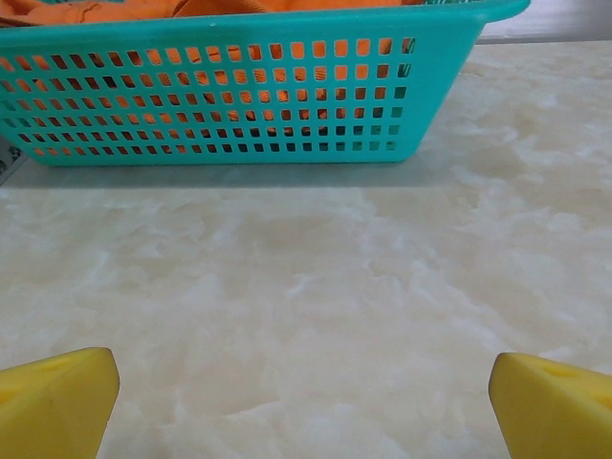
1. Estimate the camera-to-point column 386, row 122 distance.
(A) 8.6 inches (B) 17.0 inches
A
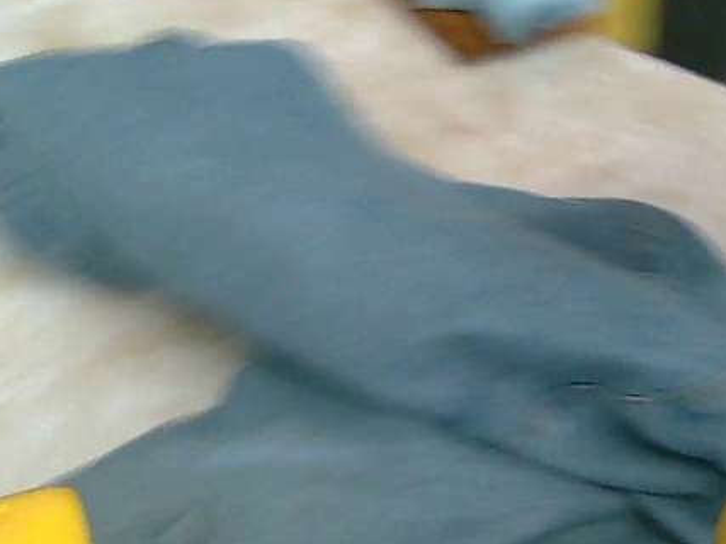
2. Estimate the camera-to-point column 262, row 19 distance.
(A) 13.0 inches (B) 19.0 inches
B
